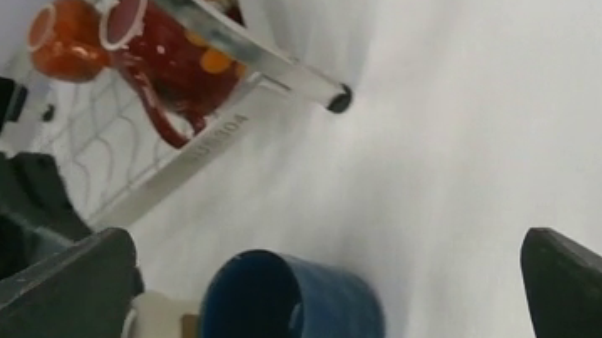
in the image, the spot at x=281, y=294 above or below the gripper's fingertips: Below.
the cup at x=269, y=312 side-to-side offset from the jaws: 4.5cm left.
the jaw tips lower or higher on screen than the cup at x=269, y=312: Higher.
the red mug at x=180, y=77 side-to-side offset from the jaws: 11.4cm left.
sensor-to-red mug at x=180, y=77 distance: 48.3cm.
